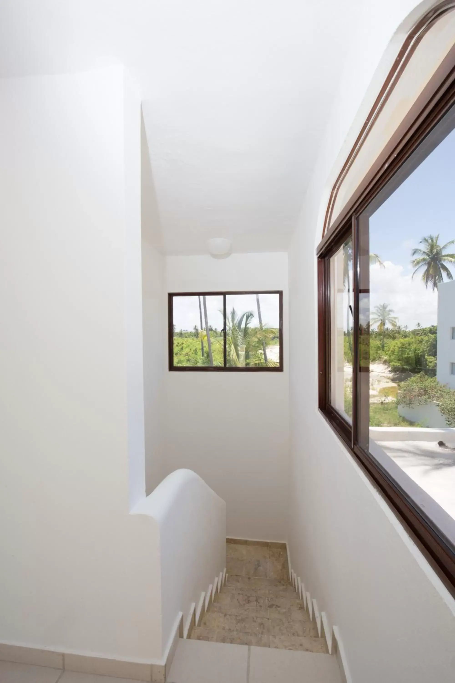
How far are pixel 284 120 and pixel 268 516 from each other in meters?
4.10

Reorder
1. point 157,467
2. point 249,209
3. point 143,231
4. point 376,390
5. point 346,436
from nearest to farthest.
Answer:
point 376,390 → point 346,436 → point 249,209 → point 143,231 → point 157,467

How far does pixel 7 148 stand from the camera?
137cm

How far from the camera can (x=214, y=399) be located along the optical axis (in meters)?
4.11

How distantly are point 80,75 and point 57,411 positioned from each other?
1.40m

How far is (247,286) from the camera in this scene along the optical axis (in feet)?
13.2

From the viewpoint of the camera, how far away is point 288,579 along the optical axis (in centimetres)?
343

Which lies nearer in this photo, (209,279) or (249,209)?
(249,209)

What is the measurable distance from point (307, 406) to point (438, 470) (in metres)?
1.79

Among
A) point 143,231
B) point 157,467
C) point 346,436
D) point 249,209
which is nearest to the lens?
point 346,436

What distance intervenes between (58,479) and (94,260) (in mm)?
941

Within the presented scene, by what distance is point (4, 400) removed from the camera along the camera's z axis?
1406mm

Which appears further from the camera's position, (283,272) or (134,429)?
(283,272)

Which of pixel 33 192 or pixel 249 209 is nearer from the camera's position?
pixel 33 192

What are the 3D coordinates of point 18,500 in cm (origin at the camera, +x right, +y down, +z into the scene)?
(-90, 69, 141)

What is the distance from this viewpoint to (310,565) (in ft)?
7.61

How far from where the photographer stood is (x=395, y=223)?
40.4 inches

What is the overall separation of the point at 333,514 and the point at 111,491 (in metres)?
1.10

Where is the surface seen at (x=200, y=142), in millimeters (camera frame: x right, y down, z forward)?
(-150, -1109, 1813)

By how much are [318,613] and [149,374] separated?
2499 mm

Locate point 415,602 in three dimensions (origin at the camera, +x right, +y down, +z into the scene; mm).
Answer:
(458, 635, 792)

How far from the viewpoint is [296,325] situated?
3.08 metres

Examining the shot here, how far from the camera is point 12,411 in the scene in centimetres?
140
